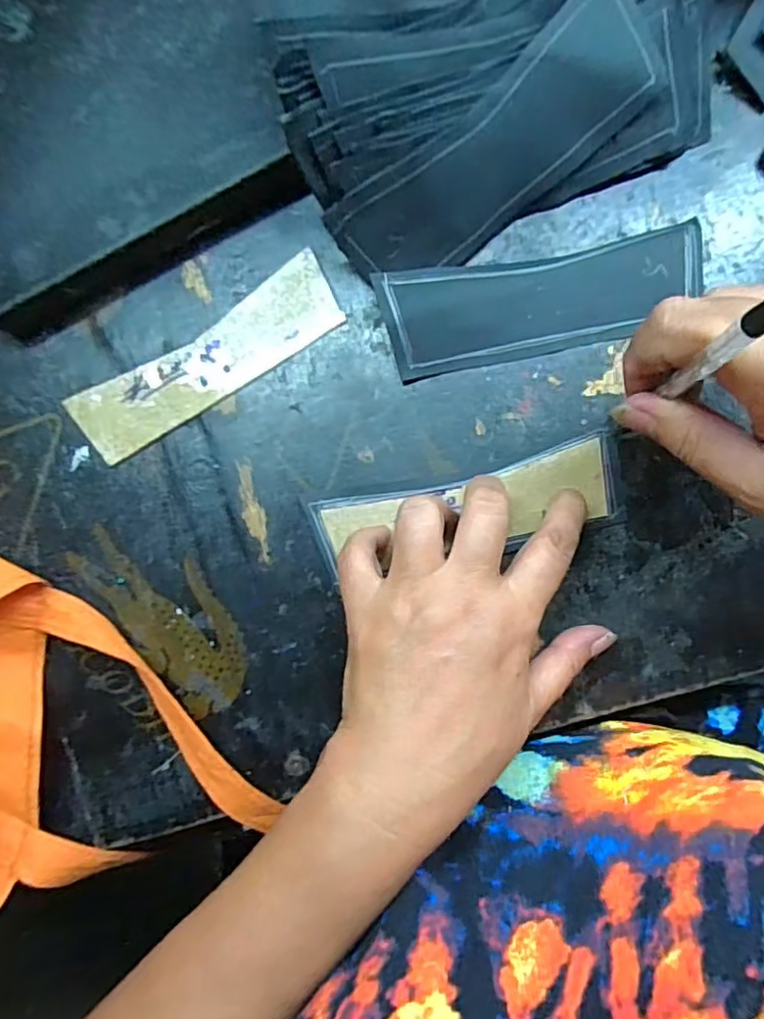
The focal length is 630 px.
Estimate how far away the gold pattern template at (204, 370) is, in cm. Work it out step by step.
Opposite edges: (82, 434), (328, 280)
Physical size ≈ 14.2 cm
Apparent size = √((328 − 82)² + (434 − 280)²) = 290 px
Distance from the camera = focal length × physical size ÷ apparent size = 630 × 14.2 ÷ 290 = 30.8 cm
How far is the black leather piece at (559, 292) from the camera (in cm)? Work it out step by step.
Opposite edges: (387, 331), (703, 275)
Physical size ≈ 15.3 cm
Apparent size = √((703 − 387)² + (331 − 275)²) = 321 px
Distance from the camera = focal length × physical size ÷ apparent size = 630 × 15.3 ÷ 321 = 30.0 cm
